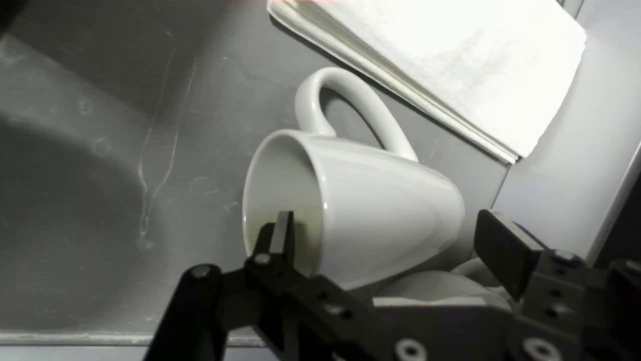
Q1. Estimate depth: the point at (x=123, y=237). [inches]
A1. About 6.3 in from the camera.

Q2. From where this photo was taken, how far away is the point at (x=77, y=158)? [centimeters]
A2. Around 14.5 cm.

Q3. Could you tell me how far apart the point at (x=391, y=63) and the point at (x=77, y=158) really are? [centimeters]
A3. My estimate is 14.9 cm.

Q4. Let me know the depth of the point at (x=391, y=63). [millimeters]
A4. It's about 171 mm away.

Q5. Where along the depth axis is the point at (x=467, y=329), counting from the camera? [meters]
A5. I'd estimate 0.080 m.

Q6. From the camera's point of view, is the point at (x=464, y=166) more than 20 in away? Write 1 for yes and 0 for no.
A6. 0

